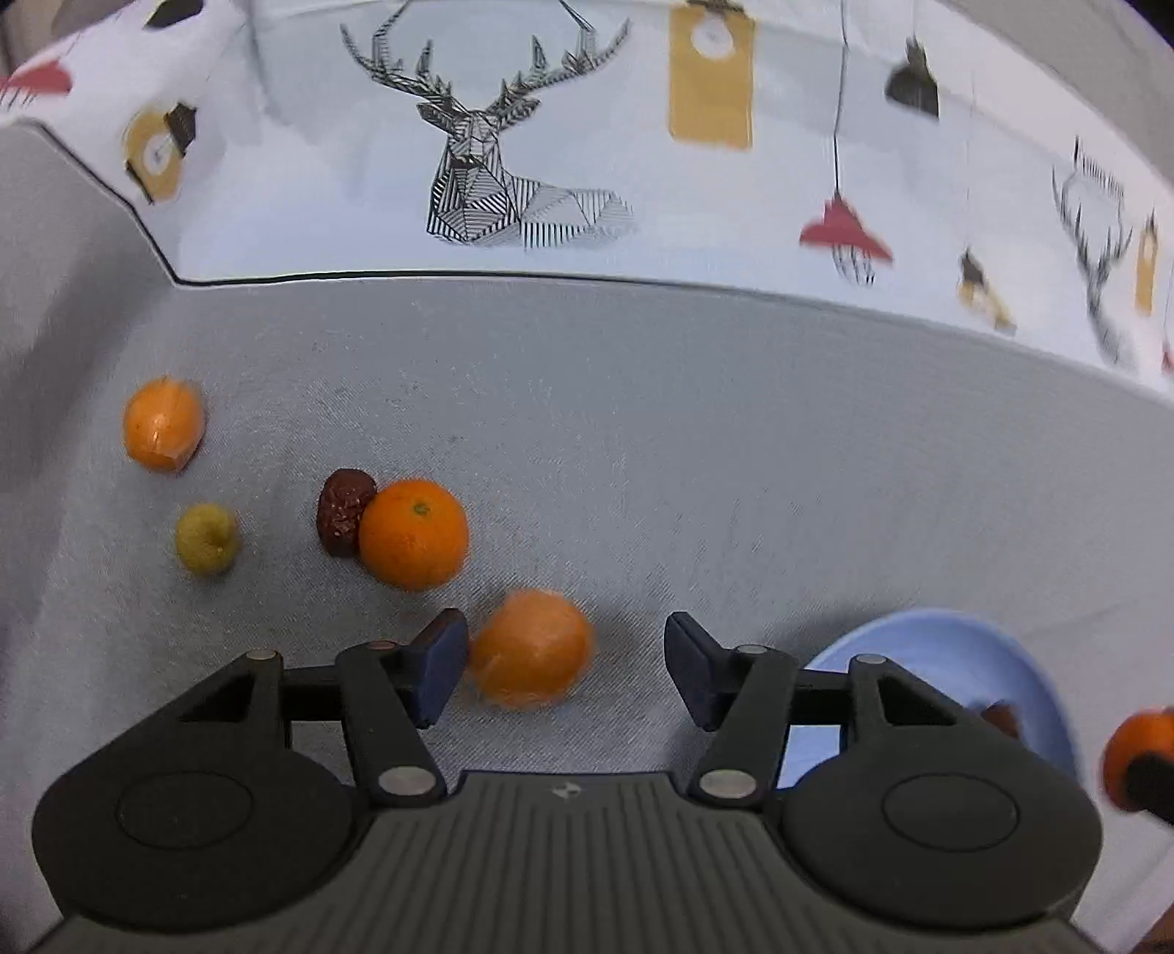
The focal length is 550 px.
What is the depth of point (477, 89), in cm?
28.3
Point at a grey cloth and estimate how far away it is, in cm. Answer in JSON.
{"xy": [696, 453], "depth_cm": 22.7}
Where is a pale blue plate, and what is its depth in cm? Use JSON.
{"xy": [953, 637], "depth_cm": 17.4}
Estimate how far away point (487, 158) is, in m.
0.295
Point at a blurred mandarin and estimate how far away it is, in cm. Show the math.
Position in the image: (529, 646)
Edge pixels: (492, 703), (571, 601)
Size in the image = √((571 − 492)² + (703 − 601)²) = 129 px
Real size ≈ 3.7 cm
Depth = focal length × real size ÷ size in the image = 550 × 3.7 ÷ 129 = 15.8 cm
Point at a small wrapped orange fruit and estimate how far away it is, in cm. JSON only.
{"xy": [162, 431], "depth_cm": 17.6}
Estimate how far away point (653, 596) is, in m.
0.195
